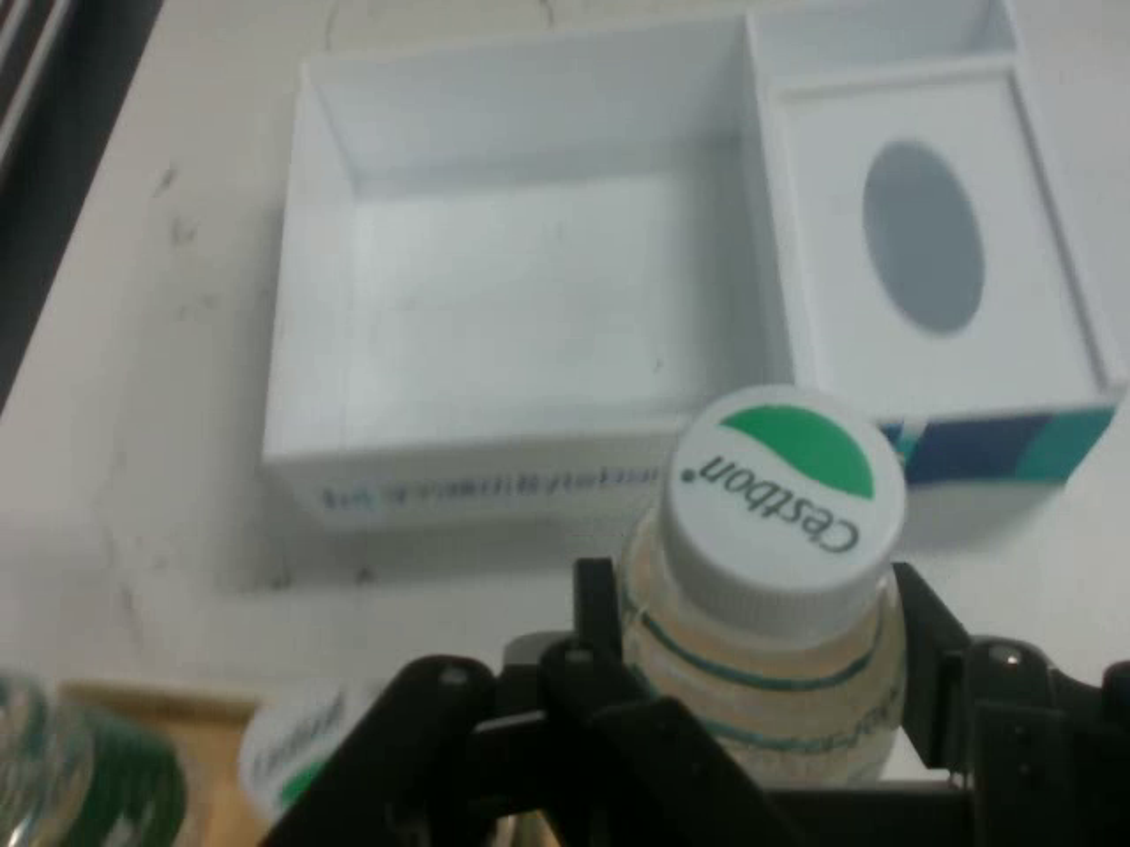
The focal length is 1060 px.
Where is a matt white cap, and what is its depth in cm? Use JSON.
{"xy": [783, 510], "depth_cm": 14.2}
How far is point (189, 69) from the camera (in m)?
0.59
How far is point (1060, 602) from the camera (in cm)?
39.6
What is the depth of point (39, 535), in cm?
46.6
